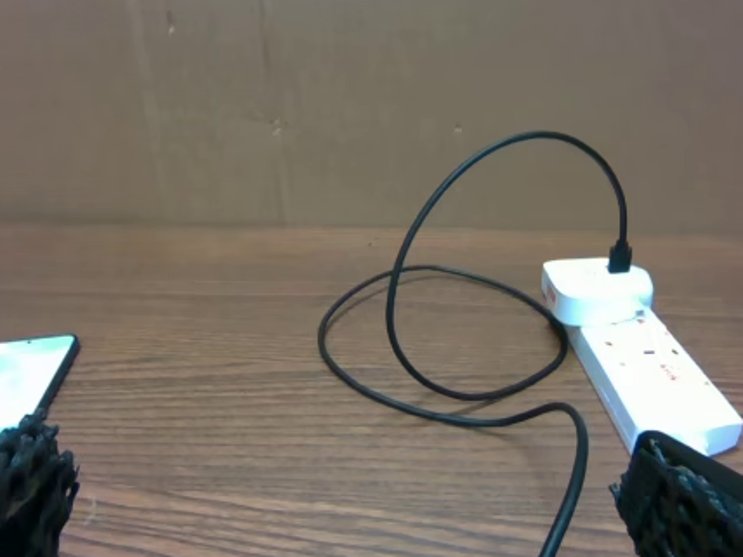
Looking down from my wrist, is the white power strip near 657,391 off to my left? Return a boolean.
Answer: False
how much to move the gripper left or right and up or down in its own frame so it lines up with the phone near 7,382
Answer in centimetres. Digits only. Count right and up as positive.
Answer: (-24.7, -17.7)
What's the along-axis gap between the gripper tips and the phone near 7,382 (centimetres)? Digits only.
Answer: 24.7
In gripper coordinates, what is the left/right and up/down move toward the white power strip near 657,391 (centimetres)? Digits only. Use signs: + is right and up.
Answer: (17.9, -14.5)
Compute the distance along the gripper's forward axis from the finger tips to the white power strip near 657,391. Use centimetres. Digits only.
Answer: 20.0
